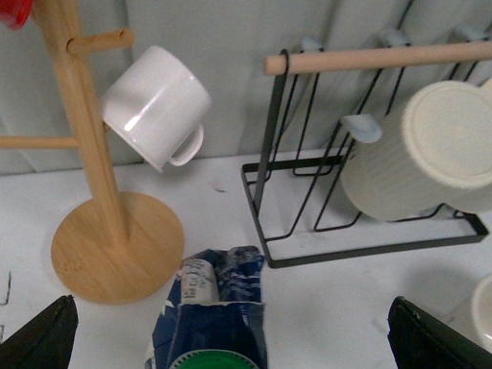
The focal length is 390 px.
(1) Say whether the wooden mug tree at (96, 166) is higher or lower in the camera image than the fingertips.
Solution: higher
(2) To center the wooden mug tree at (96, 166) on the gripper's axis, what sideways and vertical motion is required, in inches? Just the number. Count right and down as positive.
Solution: (-3.0, 1.4)
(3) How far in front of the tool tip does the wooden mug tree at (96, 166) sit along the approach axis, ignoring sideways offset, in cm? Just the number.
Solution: 18.0
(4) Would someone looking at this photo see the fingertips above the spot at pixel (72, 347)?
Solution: yes
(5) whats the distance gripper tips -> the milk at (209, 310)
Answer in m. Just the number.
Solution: 0.016
